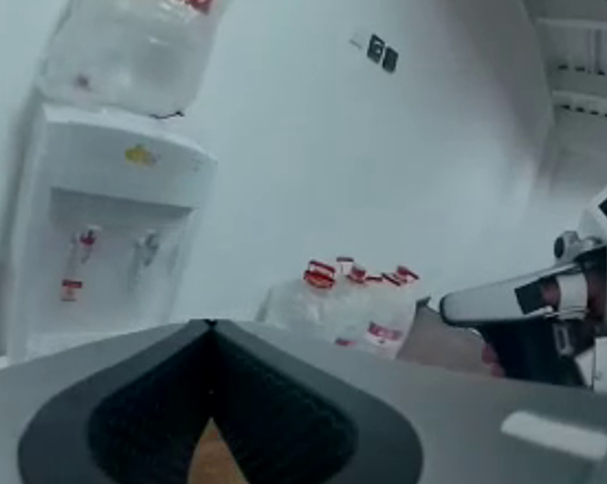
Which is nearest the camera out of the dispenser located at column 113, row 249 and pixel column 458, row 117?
The dispenser located at column 113, row 249.
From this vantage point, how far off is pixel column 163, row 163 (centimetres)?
47.6 centimetres.
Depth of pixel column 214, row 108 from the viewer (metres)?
0.841 metres.
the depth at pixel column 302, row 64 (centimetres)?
99.8 centimetres.
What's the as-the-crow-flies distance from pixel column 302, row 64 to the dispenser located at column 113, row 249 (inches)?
33.2 inches.
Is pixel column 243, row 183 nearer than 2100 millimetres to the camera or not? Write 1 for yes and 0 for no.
1
